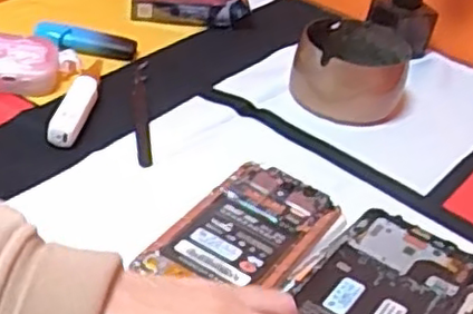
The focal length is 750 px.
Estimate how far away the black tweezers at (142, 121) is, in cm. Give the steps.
Edge pixels: (137, 64), (145, 168)
Actual span across the view ~ 7.7 cm
Span in the image = sqrt((145 - 137)**2 + (168 - 64)**2) = 104 px
Distance = focal length * actual span / span in the image = 750 * 7.7 / 104 = 55.5 cm
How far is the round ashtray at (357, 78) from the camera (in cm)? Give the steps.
Edge pixels: (290, 71), (408, 71)
Actual span across the view ~ 9.3 cm
Span in the image = 408 - 290 = 118 px
Distance = focal length * actual span / span in the image = 750 * 9.3 / 118 = 59.1 cm
